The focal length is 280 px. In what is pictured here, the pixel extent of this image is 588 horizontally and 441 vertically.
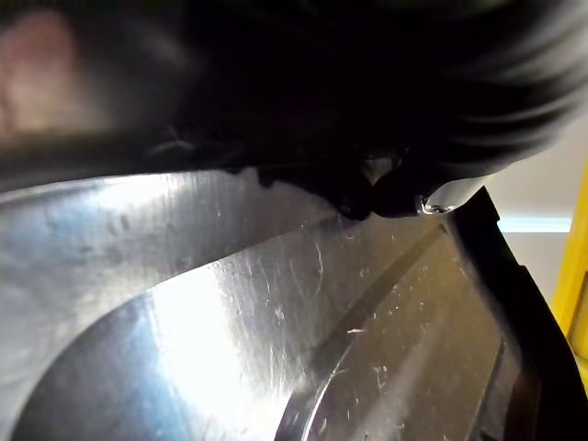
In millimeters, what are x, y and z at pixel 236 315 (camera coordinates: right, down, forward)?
(-21, 29, 94)

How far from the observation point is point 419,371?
15.0 cm

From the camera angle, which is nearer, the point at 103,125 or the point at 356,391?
the point at 103,125

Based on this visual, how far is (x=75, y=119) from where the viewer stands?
0.08 meters

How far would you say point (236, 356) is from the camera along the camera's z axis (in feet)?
0.31

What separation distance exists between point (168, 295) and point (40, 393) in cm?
3.4

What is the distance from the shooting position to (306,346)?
0.342ft

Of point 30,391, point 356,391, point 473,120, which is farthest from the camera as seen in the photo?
point 356,391

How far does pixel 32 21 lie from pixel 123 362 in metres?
0.09

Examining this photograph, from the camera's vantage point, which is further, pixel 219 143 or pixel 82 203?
pixel 219 143

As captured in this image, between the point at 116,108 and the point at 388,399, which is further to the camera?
the point at 388,399

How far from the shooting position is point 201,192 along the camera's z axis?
95 millimetres

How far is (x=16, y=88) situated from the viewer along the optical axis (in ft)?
0.22

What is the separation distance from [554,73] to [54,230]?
0.436 ft

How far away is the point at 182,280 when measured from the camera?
8.8 cm

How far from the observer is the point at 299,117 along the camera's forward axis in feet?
0.33

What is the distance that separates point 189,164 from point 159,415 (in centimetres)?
7.6

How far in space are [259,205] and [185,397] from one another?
0.219 ft

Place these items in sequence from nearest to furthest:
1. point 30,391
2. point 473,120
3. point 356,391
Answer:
1. point 30,391
2. point 473,120
3. point 356,391

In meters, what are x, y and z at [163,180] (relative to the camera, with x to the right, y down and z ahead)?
(-0.043, -0.016, 0.088)

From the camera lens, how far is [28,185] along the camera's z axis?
2.71 inches

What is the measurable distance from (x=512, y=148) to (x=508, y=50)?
0.03m

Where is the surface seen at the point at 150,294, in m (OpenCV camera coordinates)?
(-0.044, 0.019, 0.082)
